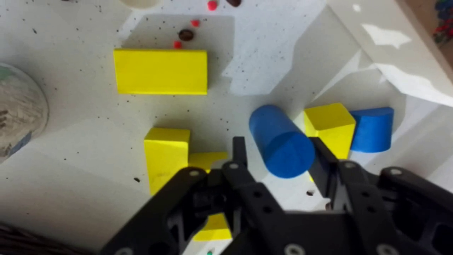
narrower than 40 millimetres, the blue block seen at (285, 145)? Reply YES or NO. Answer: YES.
